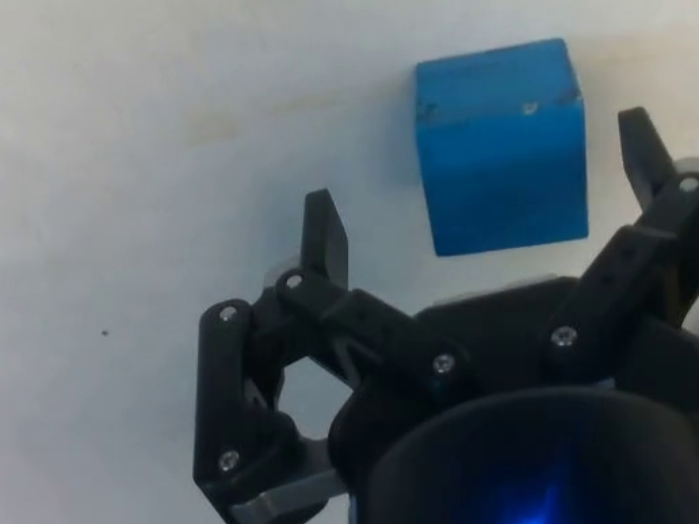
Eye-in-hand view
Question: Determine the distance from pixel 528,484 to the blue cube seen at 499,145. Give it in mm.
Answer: Around 153 millimeters.

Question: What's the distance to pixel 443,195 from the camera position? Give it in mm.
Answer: Around 256 millimeters.

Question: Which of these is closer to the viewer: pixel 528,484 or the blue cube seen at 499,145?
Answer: Pixel 528,484.

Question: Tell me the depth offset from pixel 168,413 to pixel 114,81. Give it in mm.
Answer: Around -100 millimeters.

